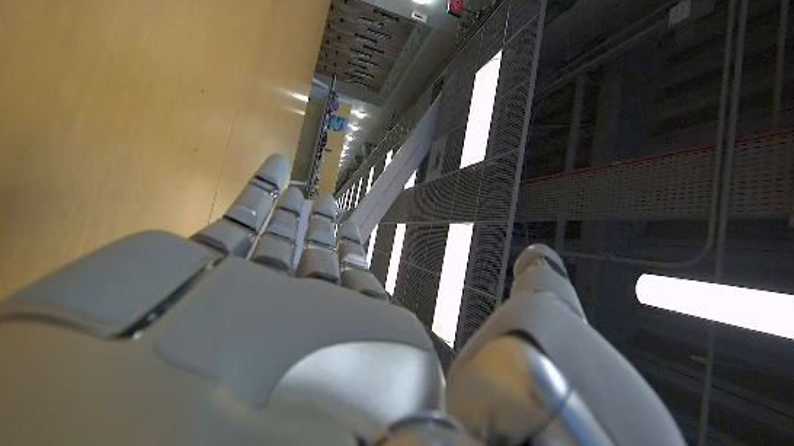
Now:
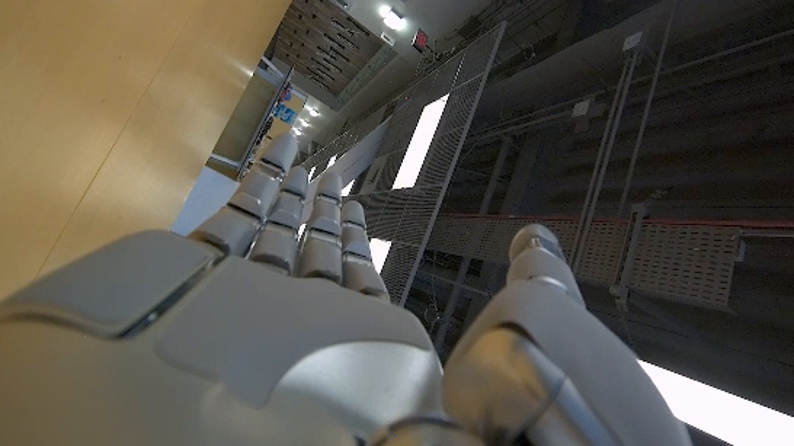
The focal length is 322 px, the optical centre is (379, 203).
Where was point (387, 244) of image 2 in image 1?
[469, 226]
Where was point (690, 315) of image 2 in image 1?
out of view
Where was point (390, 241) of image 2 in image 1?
[471, 222]
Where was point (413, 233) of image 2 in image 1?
[496, 208]
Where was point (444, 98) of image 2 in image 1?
[496, 56]
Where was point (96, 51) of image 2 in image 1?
[176, 93]
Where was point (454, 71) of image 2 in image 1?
[502, 25]
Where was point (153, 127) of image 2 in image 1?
[243, 171]
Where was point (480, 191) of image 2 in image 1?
[560, 145]
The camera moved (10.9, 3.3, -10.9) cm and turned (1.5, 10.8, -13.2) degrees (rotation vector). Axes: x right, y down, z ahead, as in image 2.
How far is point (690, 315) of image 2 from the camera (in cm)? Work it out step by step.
Same point in image 1: out of view, so can't triangulate
Depth: about 166.7 cm
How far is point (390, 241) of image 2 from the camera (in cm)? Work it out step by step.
Same point in image 1: (471, 222)
Lens distortion: small
Without the rotation = (471, 222) rotated by (-1.5, -10.8, 13.2) degrees = (401, 243)
Parallax in x = 401 - 390 = 11 px
Pixels from centre = 401 - 379 = 22 px
Depth = (focal length * move right - pixels from centre * move ahead) / parallax = (322 * 10.9 - 22 * (-10.9)) / 11 = (3509.8 - (-239.8)) / 11 = 3749.6 / 11 = 340.9 cm
